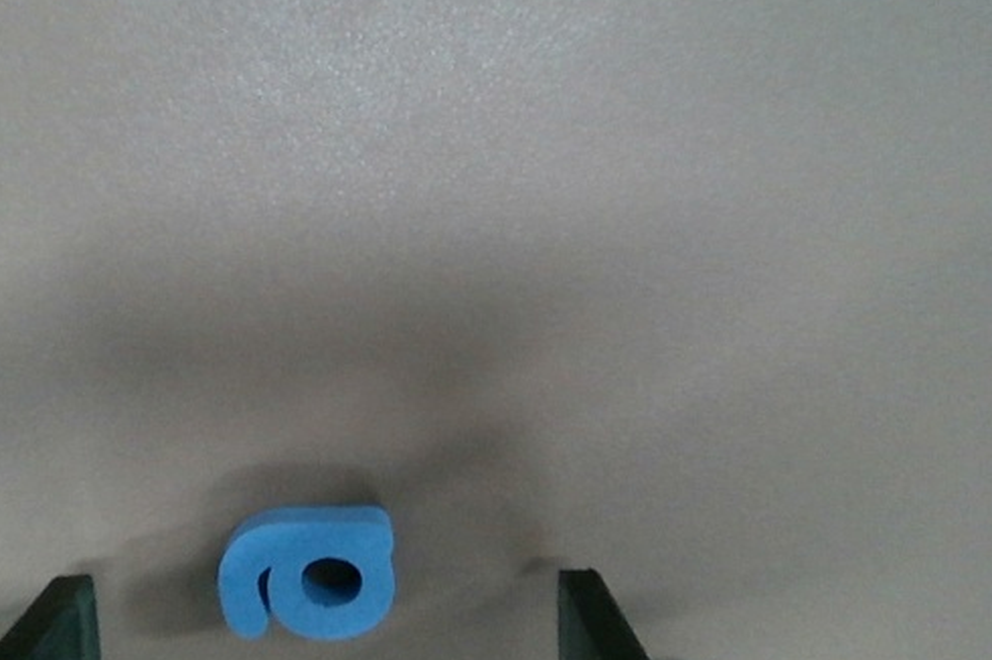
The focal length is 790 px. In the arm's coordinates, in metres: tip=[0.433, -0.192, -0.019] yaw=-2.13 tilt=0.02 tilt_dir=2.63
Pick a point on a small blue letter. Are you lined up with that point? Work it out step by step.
Small blue letter: pixel (304, 578)
Going straight down, the gripper lands at: (329, 586)
Offset right in the image ≈ -0.004 m
Offset up in the image ≈ 0.007 m
Image right, in the arm's axes = (cos(yaw), sin(yaw)) = (cos(-2.13), sin(-2.13)) = (-0.531, -0.848)
Image up, in the arm's axes = (-sin(yaw), cos(yaw)) = (0.848, -0.531)
Move = offset right * image right + offset up * image up = -0.004 * (-0.531, -0.848) + 0.007 * (0.848, -0.531) = (0.008, 0.000) m
Goal = tip + move = (0.433, -0.192) + (0.008, 0.000) = (0.441, -0.192) m
Distance to move = sqrt(0.008^2 + 0.000^2) = 0.008 m
Lined up (within 0.02 m)? 0.008 < 0.02, so yes
